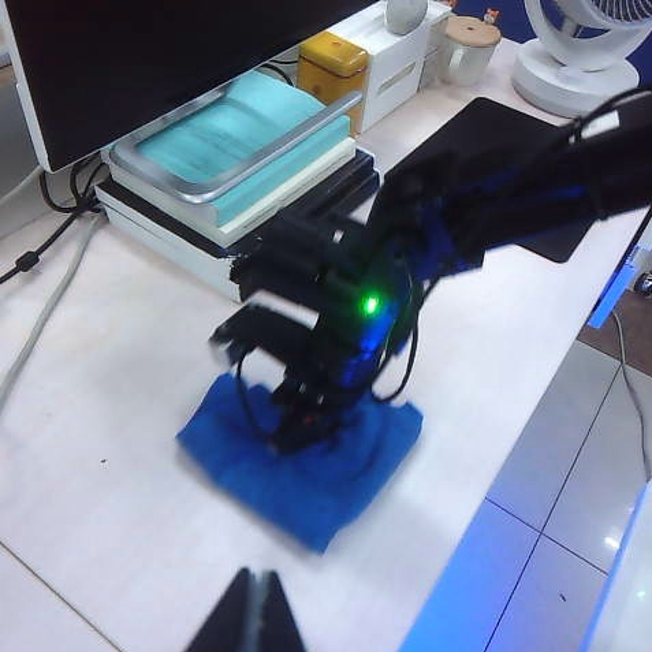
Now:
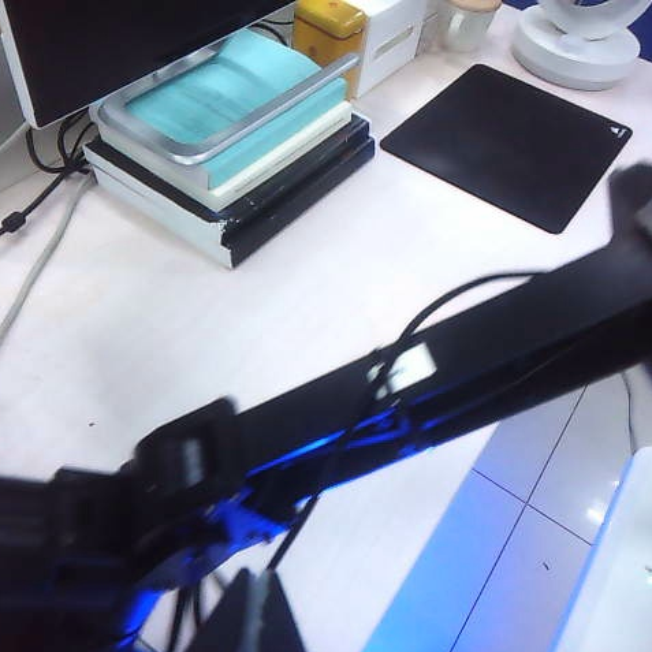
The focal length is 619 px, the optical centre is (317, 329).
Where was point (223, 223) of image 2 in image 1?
[232, 259]
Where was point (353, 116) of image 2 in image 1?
[357, 152]
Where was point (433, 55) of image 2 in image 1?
[435, 89]
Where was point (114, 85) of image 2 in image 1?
[125, 129]
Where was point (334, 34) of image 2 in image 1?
[337, 73]
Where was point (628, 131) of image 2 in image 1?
hidden
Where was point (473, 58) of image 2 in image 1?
[474, 91]
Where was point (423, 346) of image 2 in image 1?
moved
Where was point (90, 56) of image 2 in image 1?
[102, 102]
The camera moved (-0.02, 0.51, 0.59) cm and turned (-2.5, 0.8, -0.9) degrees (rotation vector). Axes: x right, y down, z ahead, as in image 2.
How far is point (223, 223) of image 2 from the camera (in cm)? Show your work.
Same point in image 1: (232, 259)
Lens distortion: small
Without the rotation = (232, 259) rotated by (2.5, -0.8, 0.9) degrees = (224, 230)
Shift in y = 230 - 223 = 7 px, too small to triangulate
Depth ~ 65.4 cm
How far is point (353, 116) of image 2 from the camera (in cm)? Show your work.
Same point in image 1: (357, 152)
Lens distortion: small
Without the rotation = (357, 152) rotated by (2.5, -0.8, 0.9) degrees = (352, 123)
Shift in y = 123 - 116 = 7 px, too small to triangulate
Depth ~ 80.6 cm
